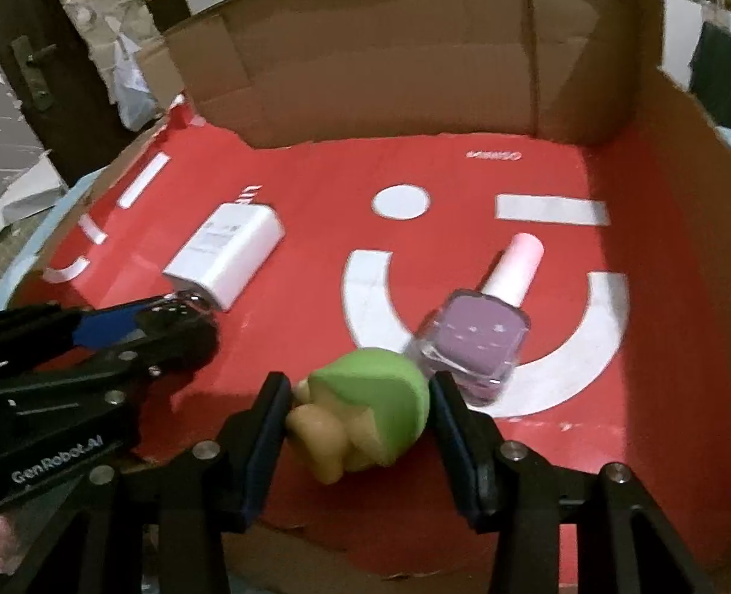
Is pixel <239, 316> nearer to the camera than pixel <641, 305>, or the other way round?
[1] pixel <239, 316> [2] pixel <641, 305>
2
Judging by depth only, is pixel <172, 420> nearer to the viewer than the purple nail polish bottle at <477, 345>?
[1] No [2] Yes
1
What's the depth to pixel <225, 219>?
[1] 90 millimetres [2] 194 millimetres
2
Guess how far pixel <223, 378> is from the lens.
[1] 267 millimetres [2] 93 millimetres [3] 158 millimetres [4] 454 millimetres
3
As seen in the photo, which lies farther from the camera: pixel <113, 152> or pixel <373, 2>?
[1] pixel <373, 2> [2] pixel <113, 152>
2
